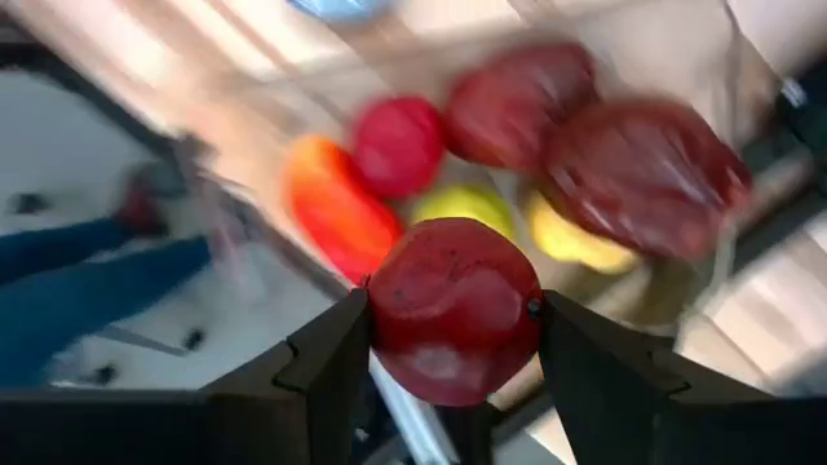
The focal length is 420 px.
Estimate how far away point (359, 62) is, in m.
0.286
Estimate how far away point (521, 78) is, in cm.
21.9
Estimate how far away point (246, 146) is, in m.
0.312
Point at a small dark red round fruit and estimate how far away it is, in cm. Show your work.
Pixel: (452, 284)
Opposite edges: (390, 373), (515, 248)
Span in pixels = sqrt((515 - 390)**2 + (373 - 248)**2) = 177 px
True span ~ 4.3 cm
Distance from the camera = focal length * true span / span in pixels = 420 * 4.3 / 177 = 10.2 cm
